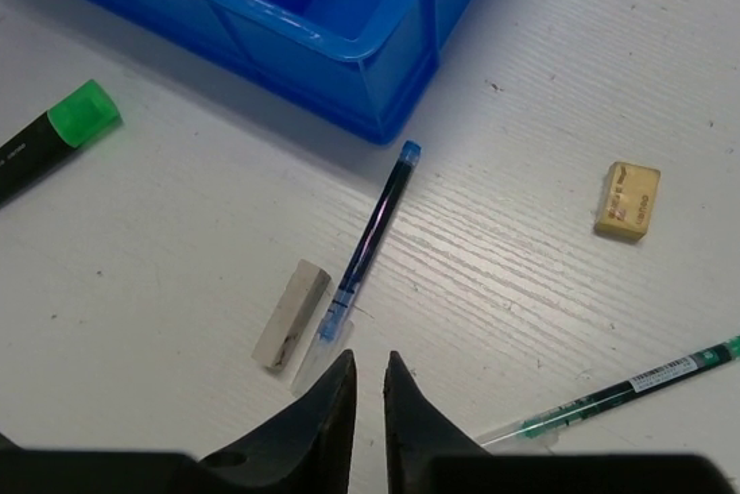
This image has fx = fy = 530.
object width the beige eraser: 0.02 meters
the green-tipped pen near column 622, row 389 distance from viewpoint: 0.24 meters
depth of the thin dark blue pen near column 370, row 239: 0.27 meters
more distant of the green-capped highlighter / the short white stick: the green-capped highlighter
